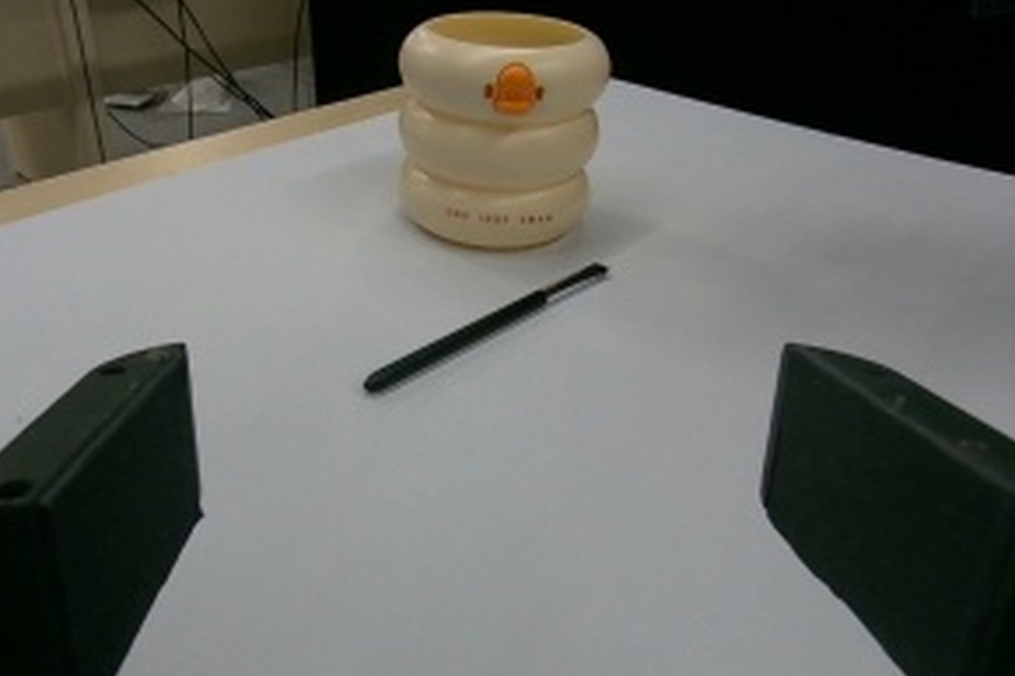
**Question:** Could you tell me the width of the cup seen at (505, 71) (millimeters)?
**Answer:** 96

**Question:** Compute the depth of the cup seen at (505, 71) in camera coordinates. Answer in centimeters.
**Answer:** 33

